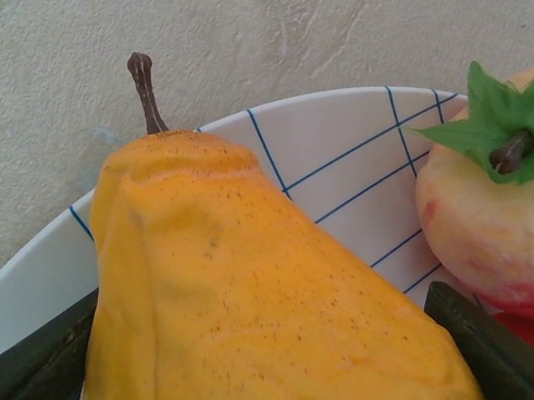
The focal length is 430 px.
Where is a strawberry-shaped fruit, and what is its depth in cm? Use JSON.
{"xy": [520, 188], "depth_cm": 8.2}
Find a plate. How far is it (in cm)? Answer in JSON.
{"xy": [336, 150], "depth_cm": 11.2}
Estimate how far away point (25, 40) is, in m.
0.10
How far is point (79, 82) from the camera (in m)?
0.10
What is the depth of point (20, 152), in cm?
9.9
